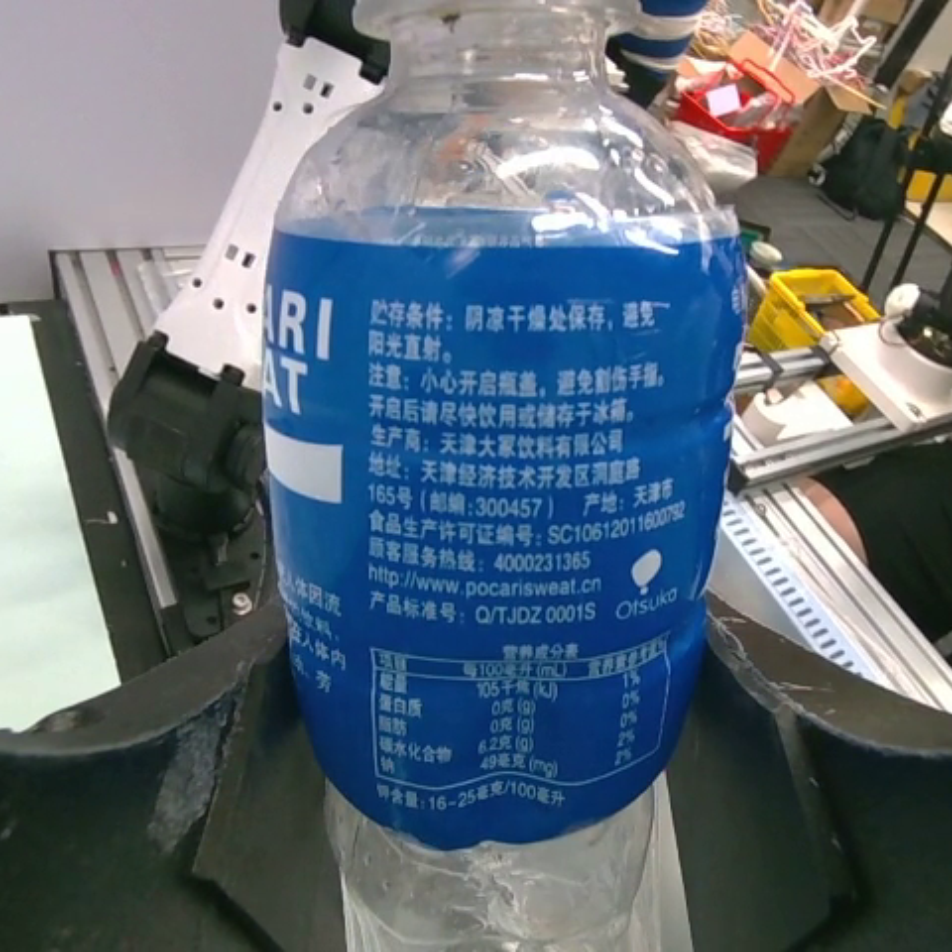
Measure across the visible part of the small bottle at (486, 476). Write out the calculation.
Actual span ≈ 5.4 cm
Endpoints: (272, 476), (722, 476)
Span in pixels = 722 - 272 = 450 px
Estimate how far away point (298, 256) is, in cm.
8.4
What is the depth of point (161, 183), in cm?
66.9
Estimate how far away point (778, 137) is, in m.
3.258
